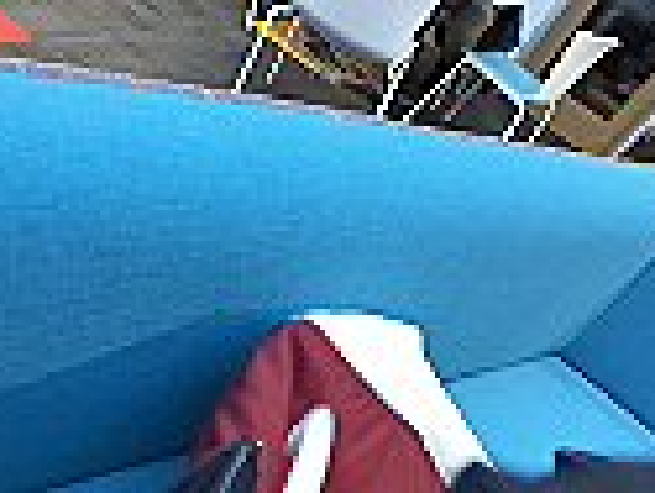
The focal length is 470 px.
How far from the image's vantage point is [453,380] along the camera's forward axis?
67.9 cm

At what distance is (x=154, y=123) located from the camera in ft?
0.930

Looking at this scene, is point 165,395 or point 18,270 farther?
point 165,395

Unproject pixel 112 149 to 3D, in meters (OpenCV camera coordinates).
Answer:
(-0.124, -0.056, 0.268)

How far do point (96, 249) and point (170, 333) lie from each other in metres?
0.096

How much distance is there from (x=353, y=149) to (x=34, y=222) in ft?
0.725

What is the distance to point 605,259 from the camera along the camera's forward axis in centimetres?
64.7

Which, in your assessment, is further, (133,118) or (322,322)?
(322,322)

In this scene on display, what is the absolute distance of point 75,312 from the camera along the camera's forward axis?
299 millimetres

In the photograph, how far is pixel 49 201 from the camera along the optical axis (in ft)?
0.831

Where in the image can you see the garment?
(301,395)

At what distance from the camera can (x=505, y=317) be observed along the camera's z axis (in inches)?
24.23

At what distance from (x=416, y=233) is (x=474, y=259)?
0.332 feet

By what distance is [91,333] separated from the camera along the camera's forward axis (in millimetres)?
315

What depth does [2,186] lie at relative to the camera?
9.37 inches

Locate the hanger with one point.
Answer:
(311, 448)

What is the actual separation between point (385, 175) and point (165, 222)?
17.6 centimetres

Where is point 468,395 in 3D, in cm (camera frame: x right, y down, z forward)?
(20.2, 21.4, 67.2)

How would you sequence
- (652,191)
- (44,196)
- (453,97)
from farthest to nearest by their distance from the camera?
(453,97), (652,191), (44,196)
